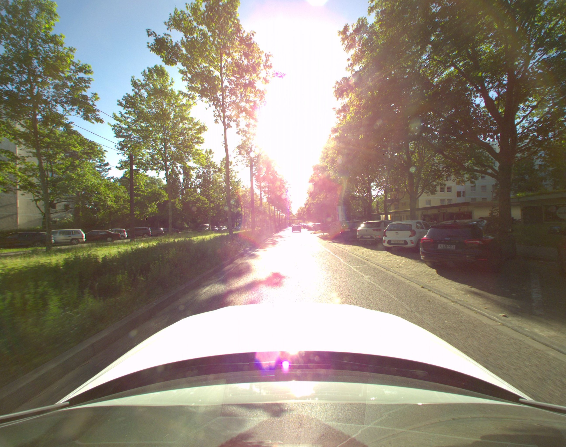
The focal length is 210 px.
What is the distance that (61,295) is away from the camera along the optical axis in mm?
2821

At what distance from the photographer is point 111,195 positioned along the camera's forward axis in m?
31.0

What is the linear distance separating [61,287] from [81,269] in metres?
1.78

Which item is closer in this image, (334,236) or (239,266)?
(239,266)

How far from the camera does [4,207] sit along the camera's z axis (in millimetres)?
30926

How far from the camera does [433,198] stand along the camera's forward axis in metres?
47.2

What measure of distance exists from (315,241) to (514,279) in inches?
520

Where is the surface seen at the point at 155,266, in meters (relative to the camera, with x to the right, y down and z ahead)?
(-3.24, 1.07, 5.24)

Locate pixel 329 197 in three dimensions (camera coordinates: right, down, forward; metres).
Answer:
(9.24, -5.34, 46.01)

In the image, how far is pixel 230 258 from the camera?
8.62m

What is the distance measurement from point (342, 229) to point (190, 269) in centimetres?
1291

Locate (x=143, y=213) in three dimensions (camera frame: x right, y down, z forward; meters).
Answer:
(-28.94, -1.72, 42.68)

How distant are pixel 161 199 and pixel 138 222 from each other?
670 inches

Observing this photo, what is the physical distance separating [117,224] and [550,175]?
75.1m

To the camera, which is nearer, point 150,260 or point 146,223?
point 150,260

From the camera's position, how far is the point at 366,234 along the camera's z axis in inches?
520

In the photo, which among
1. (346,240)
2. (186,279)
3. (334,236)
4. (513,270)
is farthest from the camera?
(334,236)

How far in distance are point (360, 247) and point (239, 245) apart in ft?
23.4

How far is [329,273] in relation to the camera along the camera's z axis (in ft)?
21.6

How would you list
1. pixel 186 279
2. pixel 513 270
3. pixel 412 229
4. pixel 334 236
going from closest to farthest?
pixel 186 279
pixel 513 270
pixel 412 229
pixel 334 236

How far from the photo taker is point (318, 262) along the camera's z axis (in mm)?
8477

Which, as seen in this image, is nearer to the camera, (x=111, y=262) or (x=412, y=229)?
(x=111, y=262)

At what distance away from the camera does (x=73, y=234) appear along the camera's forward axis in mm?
22531
